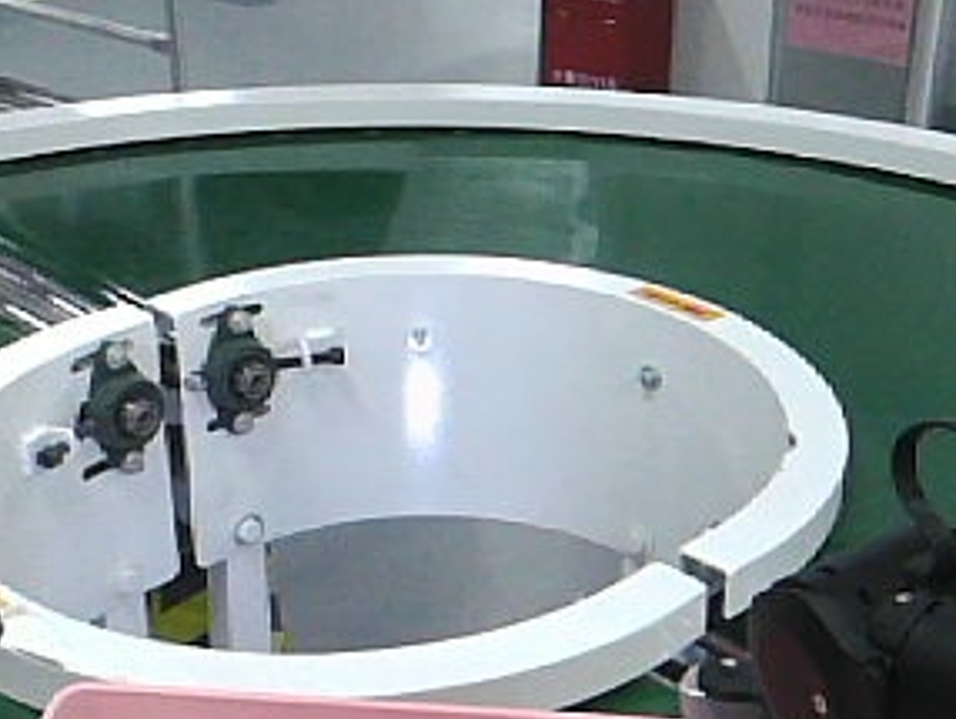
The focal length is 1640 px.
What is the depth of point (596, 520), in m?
1.389
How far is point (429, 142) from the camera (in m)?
1.815
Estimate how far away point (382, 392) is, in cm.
138.7
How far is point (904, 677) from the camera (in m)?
0.400
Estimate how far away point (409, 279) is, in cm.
135.1
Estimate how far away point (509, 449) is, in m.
1.403
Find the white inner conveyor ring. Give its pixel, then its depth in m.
(312, 483), 1.402 m
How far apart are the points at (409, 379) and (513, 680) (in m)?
0.579
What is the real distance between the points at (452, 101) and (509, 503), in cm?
58.7
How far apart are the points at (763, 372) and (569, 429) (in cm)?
23.3
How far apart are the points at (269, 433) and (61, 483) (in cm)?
20.3
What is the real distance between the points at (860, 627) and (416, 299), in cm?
96.2
